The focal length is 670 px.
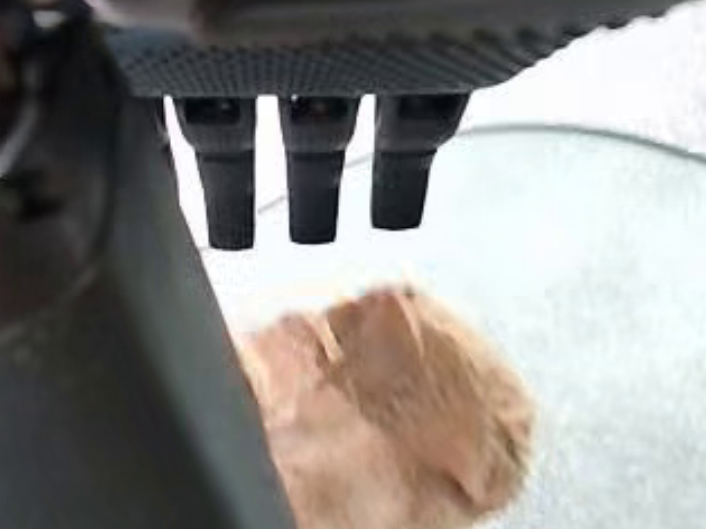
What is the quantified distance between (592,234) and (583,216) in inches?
1.09

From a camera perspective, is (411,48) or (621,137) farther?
(621,137)

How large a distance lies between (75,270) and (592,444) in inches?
23.55

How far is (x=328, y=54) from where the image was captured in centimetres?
7.6

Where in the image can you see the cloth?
[404,404]

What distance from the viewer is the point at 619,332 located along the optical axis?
2.132 feet

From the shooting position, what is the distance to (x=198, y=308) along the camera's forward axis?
0.239 feet

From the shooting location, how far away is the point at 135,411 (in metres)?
0.066

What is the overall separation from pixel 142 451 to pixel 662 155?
2.532ft

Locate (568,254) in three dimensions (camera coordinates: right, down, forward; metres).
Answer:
(0.219, -0.010, 0.742)

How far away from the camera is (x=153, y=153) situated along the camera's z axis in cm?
6.8

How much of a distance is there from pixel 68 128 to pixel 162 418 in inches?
1.21

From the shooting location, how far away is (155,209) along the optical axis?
0.066m

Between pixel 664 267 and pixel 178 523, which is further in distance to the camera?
pixel 664 267

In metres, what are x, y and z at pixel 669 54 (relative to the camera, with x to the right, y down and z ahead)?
(0.352, -0.237, 0.835)

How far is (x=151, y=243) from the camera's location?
0.065 m

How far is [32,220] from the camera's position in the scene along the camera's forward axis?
2.14 inches

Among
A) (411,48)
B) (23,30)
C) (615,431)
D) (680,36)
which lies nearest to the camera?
(23,30)
